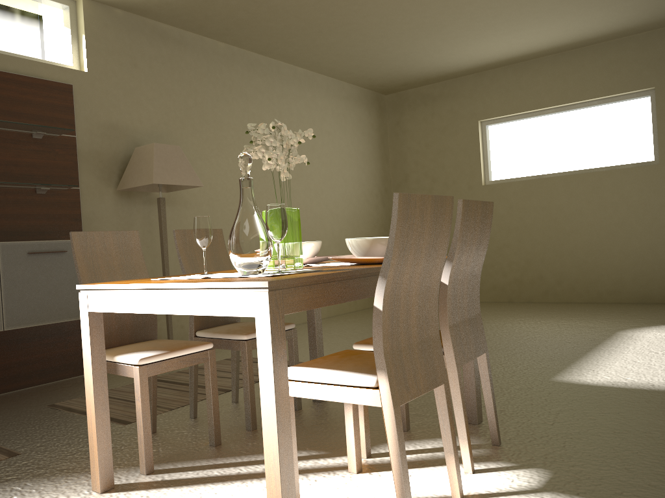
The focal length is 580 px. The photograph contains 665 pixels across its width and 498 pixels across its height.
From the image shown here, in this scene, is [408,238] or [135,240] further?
[135,240]

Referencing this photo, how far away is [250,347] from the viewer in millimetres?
2826

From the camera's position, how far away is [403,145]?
26.8 feet

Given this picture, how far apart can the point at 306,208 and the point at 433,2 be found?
264 cm

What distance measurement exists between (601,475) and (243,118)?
4.88m

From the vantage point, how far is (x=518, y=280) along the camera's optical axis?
7275 mm

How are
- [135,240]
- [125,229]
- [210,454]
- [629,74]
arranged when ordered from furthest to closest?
[629,74], [125,229], [135,240], [210,454]

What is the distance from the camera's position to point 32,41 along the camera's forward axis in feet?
14.4

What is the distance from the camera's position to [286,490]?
5.31 feet

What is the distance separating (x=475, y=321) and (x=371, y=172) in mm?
5704

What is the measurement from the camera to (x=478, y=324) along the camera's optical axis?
239 centimetres

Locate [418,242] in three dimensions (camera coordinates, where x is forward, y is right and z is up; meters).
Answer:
(1.77, 0.26, 0.02)

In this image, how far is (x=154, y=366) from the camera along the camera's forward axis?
2375mm

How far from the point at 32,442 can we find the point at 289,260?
1690 millimetres

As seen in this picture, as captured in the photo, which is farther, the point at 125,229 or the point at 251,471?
the point at 125,229

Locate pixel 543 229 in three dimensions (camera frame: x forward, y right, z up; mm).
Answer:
(7065, 2585, 243)

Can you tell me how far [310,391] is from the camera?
72.9 inches

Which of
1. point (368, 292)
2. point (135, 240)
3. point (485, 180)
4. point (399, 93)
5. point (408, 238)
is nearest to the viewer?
point (408, 238)

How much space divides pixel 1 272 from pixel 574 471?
3.44m

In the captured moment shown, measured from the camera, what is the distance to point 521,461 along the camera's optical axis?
2.22 meters

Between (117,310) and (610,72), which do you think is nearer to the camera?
(117,310)

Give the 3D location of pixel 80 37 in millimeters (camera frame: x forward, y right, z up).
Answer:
(4656, -2035, 1714)

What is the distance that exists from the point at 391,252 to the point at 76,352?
3551mm
